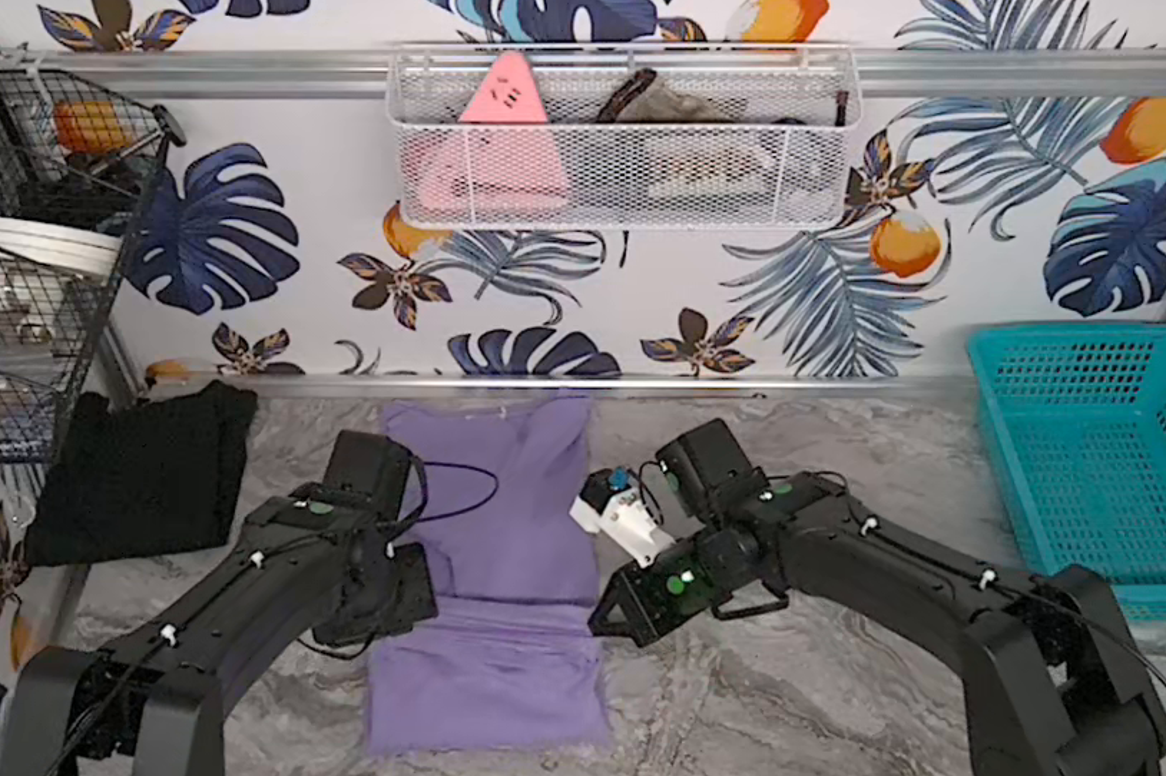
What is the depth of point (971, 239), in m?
1.124
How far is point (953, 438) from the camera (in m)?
1.204
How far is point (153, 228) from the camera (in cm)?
111.7
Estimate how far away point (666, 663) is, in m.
1.016
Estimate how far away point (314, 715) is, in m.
0.981
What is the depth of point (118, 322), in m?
1.196
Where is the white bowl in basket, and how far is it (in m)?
(60, 255), 0.813 m
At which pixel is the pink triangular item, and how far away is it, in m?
(502, 148), 0.943 m
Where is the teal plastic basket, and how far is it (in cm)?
(1139, 470), 116.8 cm
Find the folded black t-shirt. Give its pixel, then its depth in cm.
(152, 476), 111.8 cm
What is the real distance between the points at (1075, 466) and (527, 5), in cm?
74.9
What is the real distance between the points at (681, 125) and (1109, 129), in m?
0.425
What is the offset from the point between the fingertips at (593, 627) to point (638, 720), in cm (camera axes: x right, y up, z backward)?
4.1, -8.7, -1.8
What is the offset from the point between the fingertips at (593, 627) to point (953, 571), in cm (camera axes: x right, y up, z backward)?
21.0, 7.1, 33.0
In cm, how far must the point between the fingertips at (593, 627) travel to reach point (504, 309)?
41.6
